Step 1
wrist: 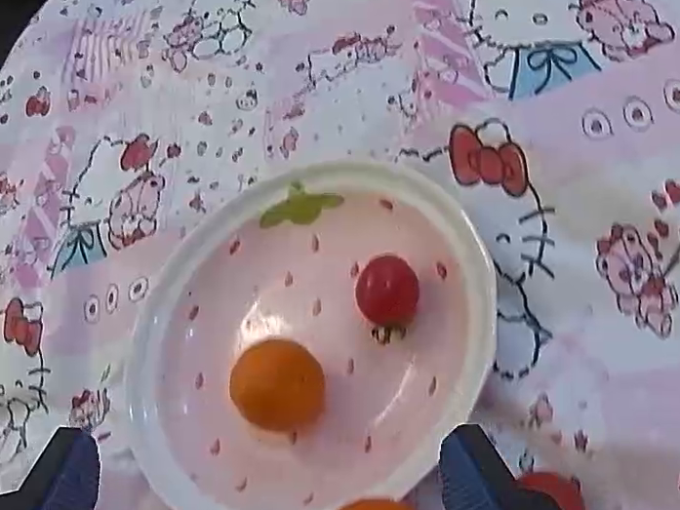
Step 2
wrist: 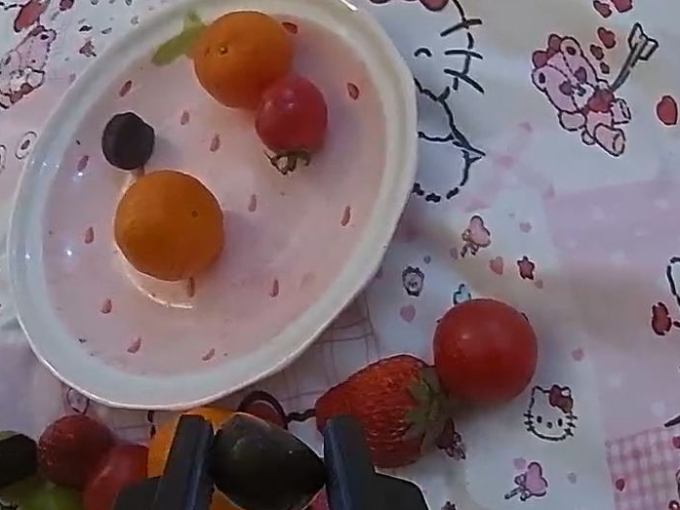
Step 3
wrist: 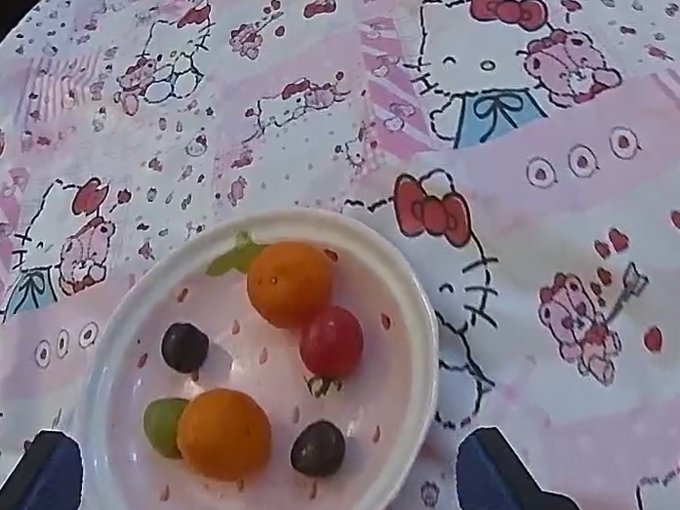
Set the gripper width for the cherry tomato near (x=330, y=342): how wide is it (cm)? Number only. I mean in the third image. 3.3
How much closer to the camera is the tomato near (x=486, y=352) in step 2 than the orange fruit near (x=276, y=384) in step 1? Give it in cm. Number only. 9.8
